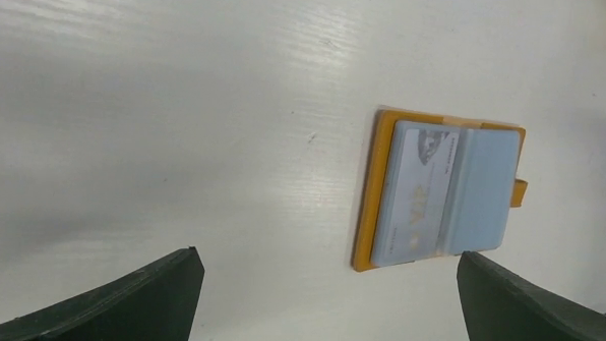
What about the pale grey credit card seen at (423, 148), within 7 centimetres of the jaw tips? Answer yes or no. no
